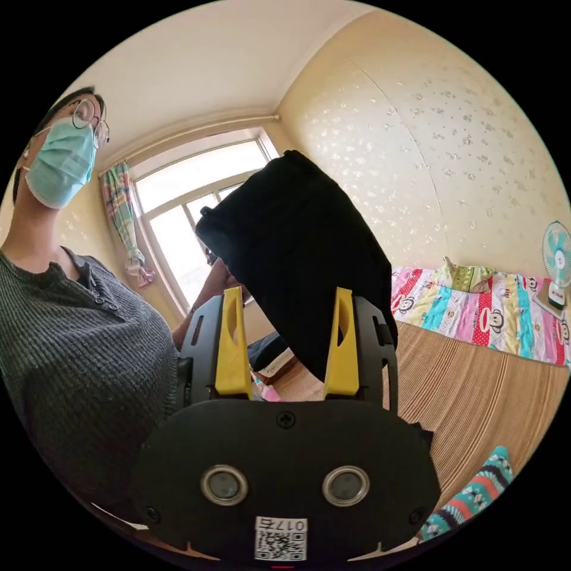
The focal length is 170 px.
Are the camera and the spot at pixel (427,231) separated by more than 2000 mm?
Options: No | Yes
No
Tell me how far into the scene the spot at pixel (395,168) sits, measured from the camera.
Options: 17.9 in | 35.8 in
35.8 in
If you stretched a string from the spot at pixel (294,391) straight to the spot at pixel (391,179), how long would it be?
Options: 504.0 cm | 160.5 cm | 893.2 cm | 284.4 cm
160.5 cm
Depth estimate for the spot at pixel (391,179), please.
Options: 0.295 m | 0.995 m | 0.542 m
0.995 m
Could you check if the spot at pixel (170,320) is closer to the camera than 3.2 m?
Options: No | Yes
Yes
